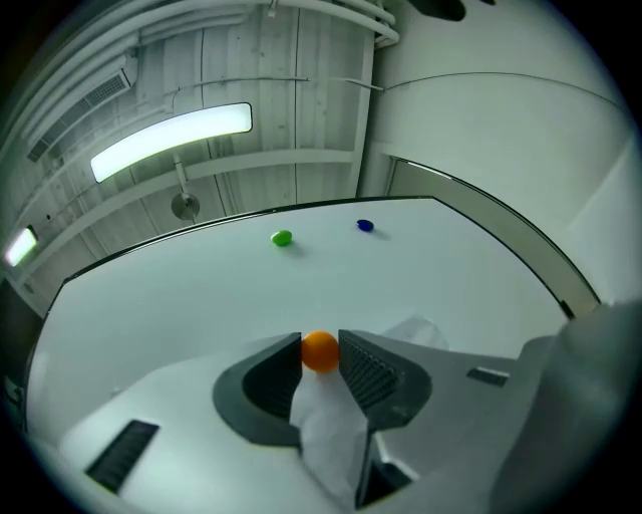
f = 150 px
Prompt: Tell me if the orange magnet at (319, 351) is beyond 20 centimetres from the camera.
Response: no

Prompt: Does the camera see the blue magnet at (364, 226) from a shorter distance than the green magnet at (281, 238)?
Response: no

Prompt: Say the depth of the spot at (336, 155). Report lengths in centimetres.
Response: The depth of the spot at (336, 155) is 131.1 centimetres.

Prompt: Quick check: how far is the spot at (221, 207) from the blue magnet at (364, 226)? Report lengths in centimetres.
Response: From the spot at (221, 207) to the blue magnet at (364, 226) it is 153.4 centimetres.

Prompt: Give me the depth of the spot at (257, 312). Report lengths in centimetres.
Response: Seen from the camera, the spot at (257, 312) lies at a depth of 12.6 centimetres.

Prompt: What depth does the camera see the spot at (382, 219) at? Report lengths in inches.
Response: The spot at (382, 219) has a depth from the camera of 11.3 inches.

